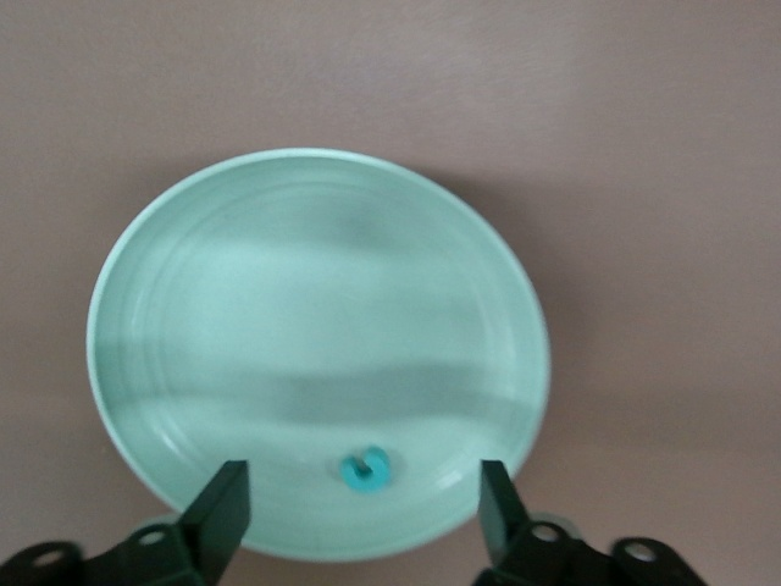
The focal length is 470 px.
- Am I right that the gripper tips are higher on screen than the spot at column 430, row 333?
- No
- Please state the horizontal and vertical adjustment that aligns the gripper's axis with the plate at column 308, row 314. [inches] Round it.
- Left 1 in; up 2 in
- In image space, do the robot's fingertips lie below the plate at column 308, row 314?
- Yes
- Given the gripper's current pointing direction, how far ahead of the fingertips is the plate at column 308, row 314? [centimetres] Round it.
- 6 cm
